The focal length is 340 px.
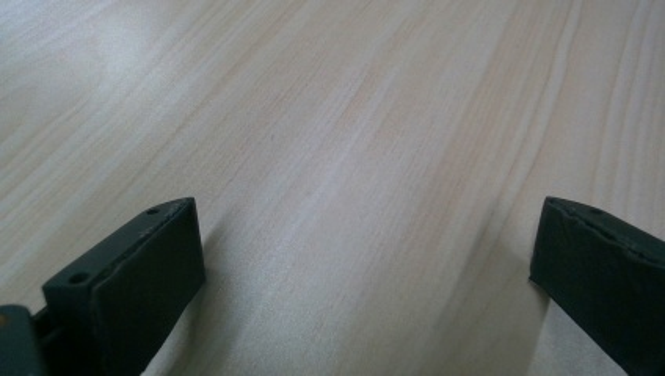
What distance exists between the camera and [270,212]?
0.106 m

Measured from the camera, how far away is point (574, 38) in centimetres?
14.3

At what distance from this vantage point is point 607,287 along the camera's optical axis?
63mm

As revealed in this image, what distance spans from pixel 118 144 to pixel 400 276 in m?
0.104

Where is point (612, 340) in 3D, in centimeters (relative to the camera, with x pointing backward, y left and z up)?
(-6.3, -5.2, -2.9)

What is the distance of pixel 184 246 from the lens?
80 mm

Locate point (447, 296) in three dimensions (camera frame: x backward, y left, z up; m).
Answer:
(-0.095, -0.032, -0.030)

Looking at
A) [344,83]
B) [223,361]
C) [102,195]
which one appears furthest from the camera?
[344,83]

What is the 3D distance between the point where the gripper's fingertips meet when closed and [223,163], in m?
0.049

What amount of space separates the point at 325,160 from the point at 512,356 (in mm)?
77

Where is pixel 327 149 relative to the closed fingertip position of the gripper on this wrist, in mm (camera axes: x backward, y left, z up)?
(-3, 12, 21)

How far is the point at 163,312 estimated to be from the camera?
71 mm

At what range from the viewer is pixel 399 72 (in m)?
0.133

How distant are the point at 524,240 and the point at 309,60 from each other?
0.330ft

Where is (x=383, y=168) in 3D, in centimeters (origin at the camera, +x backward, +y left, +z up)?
(-11.3, -1.7, 0.7)

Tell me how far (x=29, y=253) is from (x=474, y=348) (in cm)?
12.9

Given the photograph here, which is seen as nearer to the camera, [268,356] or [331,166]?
[268,356]

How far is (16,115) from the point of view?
0.122 m

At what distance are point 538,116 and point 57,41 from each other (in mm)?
193

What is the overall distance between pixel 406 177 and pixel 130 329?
84mm

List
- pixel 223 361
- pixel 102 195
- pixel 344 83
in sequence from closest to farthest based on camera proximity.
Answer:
pixel 223 361 < pixel 102 195 < pixel 344 83

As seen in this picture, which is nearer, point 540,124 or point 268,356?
point 268,356

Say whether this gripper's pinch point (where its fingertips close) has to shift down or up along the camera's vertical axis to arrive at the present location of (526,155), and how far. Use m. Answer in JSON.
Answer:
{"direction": "up", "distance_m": 0.019}

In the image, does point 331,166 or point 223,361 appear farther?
point 331,166

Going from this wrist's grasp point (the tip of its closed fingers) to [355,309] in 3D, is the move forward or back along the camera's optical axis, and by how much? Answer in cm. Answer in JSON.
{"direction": "back", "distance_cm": 2.0}

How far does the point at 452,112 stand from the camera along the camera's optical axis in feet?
0.408

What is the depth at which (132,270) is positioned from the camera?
0.062 metres
